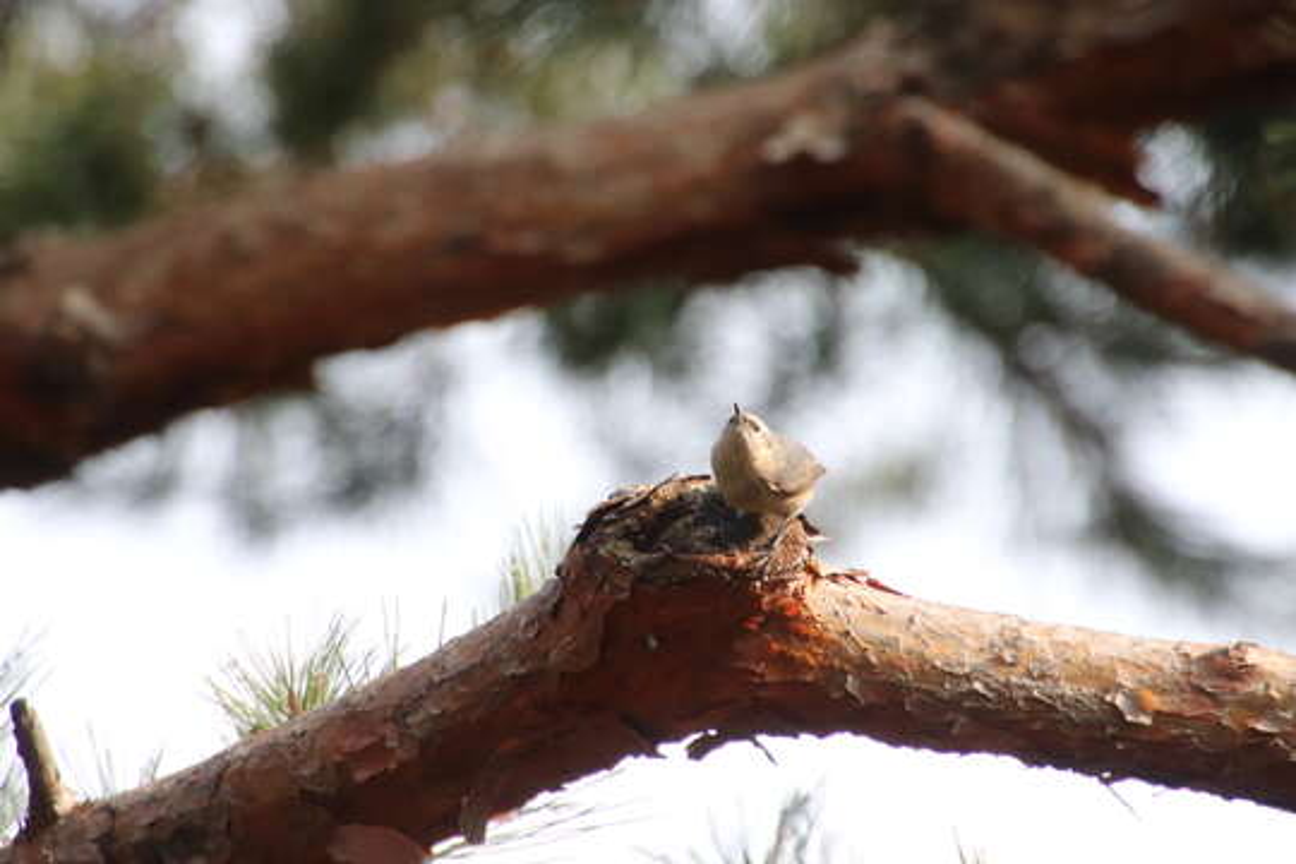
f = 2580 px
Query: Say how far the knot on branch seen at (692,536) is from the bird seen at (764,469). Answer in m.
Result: They're about 0.07 metres apart.
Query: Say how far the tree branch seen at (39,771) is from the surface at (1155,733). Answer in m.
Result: They're about 0.91 metres apart.
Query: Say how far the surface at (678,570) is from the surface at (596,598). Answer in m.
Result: They're about 0.07 metres apart.
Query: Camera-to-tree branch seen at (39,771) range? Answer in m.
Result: I'd say 2.13 metres.
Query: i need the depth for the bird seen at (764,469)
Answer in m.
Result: The depth is 1.92 metres.
